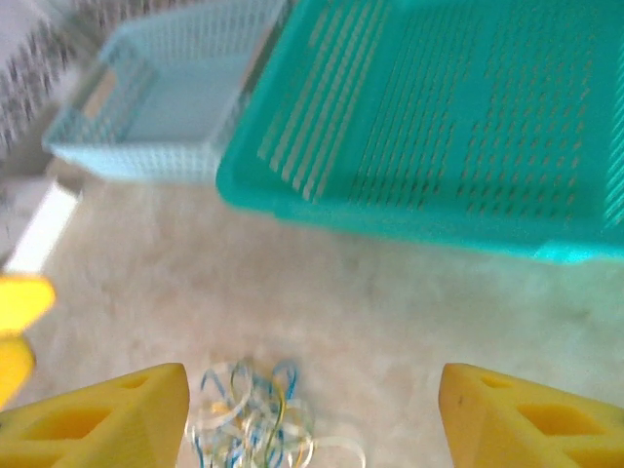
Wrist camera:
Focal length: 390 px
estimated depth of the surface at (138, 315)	15.1 in
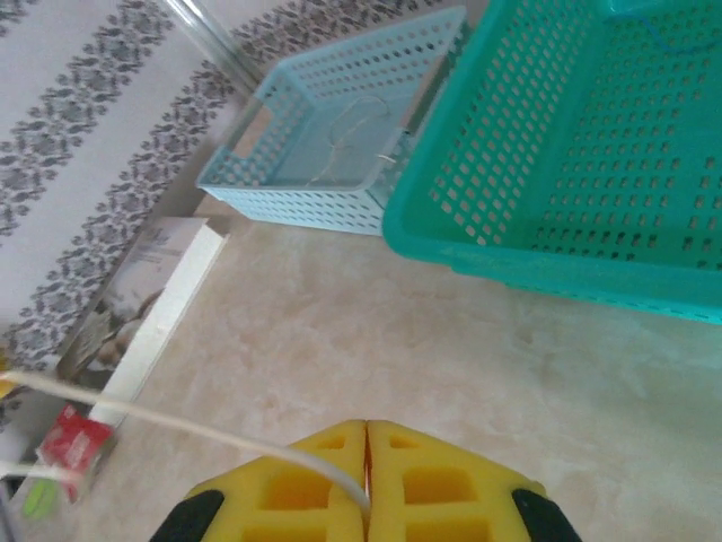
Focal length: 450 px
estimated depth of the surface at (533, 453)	10.1 in
